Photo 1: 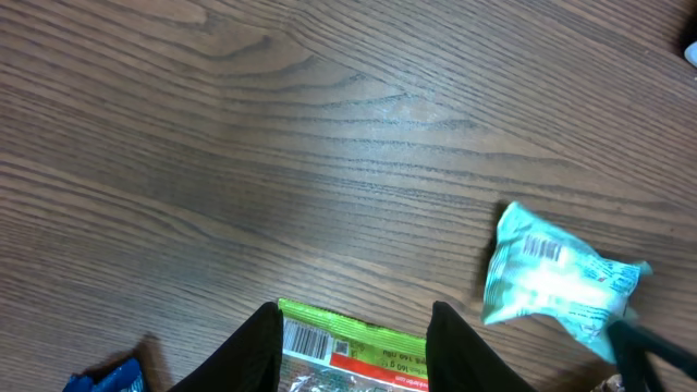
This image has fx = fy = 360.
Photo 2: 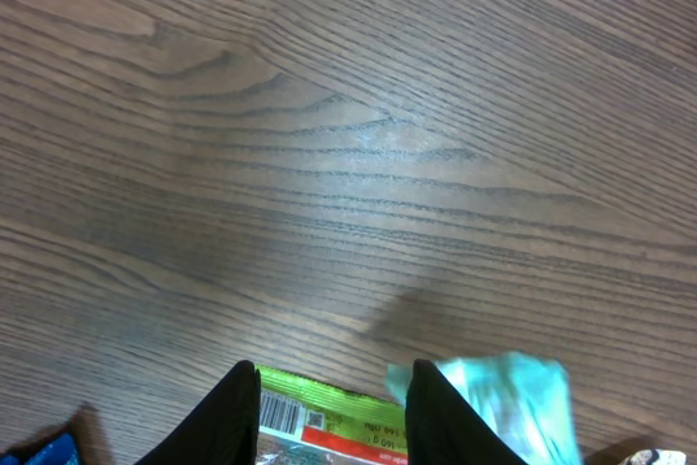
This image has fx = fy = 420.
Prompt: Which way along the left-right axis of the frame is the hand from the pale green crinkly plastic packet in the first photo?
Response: Left.

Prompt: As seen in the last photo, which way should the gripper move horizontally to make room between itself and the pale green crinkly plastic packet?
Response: Left.

